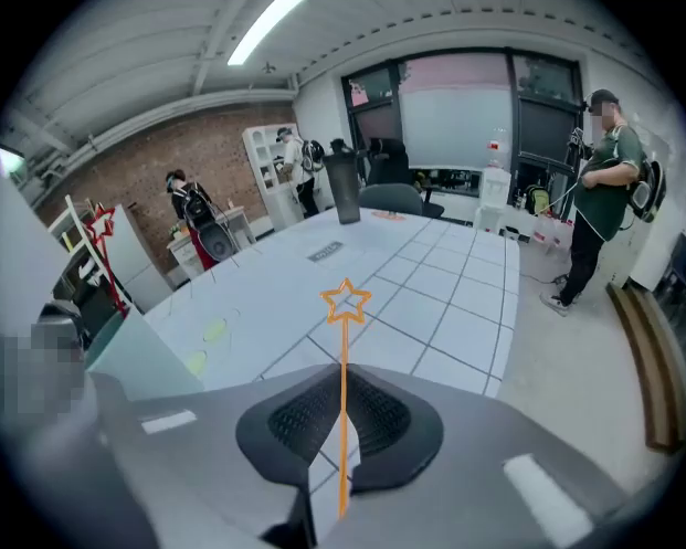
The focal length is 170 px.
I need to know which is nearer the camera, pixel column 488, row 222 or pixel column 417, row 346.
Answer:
pixel column 417, row 346
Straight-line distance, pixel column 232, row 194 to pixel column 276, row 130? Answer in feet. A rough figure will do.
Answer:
about 5 ft
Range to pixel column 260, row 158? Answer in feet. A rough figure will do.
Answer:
about 8 ft
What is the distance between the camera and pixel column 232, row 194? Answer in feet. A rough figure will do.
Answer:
about 8 ft
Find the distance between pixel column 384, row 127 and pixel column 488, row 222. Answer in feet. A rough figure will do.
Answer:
about 7 ft
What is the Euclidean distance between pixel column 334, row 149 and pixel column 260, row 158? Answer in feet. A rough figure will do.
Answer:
about 10 ft
